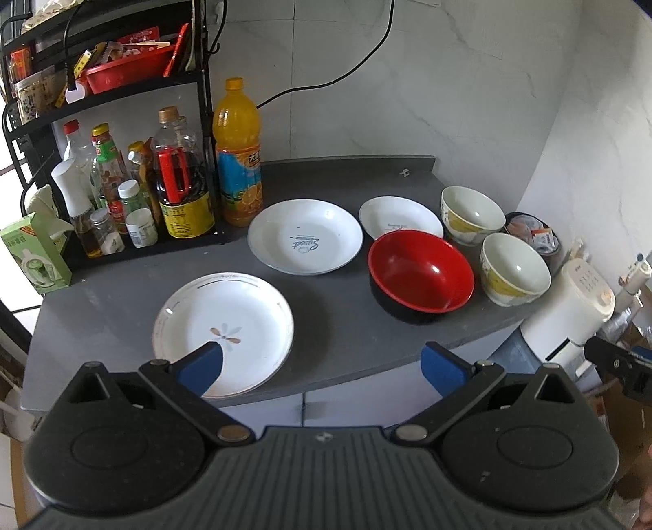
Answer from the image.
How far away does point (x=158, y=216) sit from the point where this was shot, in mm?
The distance from the camera to point (x=158, y=216) is 517 millimeters.

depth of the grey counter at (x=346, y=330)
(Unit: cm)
In this image, the depth of the grey counter at (x=346, y=330) is roughly 44.4 centimeters.

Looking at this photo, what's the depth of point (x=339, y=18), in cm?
Seen from the camera, point (x=339, y=18) lies at a depth of 46.3 centimeters.

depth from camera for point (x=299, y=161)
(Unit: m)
In this image, the depth of point (x=299, y=161) is roughly 0.691 meters.

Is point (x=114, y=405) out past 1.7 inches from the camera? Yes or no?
yes

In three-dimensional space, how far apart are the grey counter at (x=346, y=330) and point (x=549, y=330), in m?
The distance separating the grey counter at (x=346, y=330) and point (x=549, y=330) is roughly 0.601 meters.

